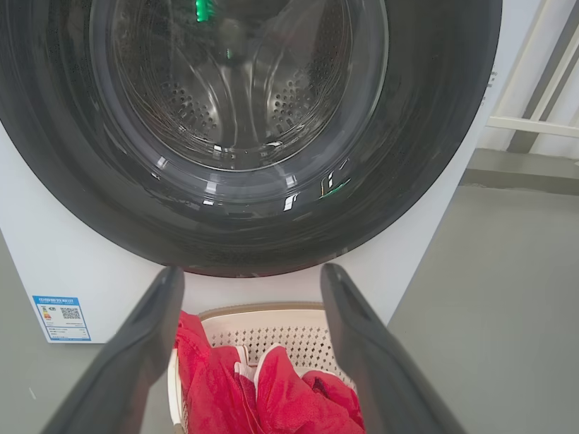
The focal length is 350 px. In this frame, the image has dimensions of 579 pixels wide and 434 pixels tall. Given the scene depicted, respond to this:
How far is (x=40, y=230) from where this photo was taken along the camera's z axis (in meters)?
0.41

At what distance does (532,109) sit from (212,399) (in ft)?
4.92

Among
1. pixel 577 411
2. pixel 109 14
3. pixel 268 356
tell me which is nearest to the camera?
pixel 109 14

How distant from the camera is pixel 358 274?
523 millimetres

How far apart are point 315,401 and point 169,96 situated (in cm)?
43.1

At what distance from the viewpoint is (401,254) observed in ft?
1.68

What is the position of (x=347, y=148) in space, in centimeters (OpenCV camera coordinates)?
(7.2, -8.7, 45.1)

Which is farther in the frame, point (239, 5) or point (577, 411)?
point (577, 411)

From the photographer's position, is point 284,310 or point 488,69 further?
point 284,310

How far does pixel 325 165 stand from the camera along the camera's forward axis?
462 millimetres

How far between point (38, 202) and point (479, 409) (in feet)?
2.62

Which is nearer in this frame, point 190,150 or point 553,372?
point 190,150

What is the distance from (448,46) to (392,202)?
177mm

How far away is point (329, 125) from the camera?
44.7 centimetres

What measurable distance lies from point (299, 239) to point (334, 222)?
0.169ft

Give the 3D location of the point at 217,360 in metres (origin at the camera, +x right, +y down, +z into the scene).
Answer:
(-0.104, 0.207, 0.474)

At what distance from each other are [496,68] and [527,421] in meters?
0.63

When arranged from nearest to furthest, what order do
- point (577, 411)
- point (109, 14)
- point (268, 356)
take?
point (109, 14), point (268, 356), point (577, 411)

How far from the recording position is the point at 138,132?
39.8 cm

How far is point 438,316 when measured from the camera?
32.80 inches

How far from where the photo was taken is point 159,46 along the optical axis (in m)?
0.38

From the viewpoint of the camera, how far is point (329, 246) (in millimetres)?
466

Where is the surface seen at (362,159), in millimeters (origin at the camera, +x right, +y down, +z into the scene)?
(92, -73, 451)
